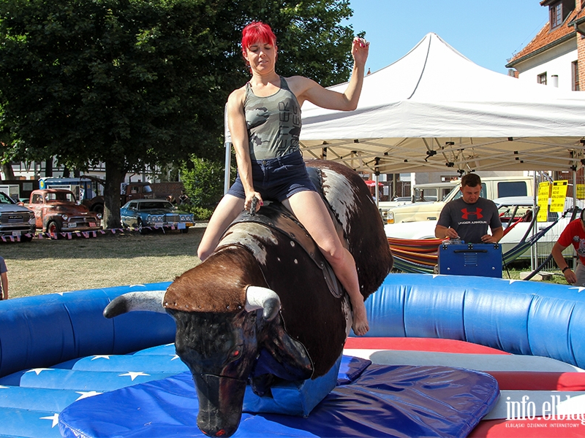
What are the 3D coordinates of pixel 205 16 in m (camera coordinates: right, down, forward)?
(-3.11, -7.22, 19.28)

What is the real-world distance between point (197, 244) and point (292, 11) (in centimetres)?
903

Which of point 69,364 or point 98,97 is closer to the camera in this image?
point 69,364

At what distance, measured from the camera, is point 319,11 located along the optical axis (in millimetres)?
20875

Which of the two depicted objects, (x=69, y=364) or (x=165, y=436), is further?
(x=69, y=364)

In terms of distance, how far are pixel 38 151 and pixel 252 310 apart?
1841 cm

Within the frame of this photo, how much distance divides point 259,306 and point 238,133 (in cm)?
135

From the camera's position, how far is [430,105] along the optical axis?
21.2ft

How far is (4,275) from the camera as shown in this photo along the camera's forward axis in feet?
20.6

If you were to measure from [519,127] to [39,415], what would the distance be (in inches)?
220

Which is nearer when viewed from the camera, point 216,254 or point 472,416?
point 216,254

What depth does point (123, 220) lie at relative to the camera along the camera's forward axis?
2405 cm

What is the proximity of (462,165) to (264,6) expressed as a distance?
1222 centimetres

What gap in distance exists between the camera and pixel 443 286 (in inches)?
238

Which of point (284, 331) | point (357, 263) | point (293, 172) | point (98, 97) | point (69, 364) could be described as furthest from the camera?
point (98, 97)

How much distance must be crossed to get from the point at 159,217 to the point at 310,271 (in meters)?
20.0

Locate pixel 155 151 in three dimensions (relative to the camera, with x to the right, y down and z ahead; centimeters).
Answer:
(-509, -251, 2009)

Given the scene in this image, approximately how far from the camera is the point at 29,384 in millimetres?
4707

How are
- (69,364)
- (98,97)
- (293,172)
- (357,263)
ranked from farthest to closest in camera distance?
(98,97) > (69,364) > (357,263) > (293,172)

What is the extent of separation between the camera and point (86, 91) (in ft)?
58.7

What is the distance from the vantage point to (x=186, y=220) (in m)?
22.6

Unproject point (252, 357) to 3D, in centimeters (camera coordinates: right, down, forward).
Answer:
(-18, 64, 251)

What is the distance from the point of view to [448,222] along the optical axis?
23.7ft
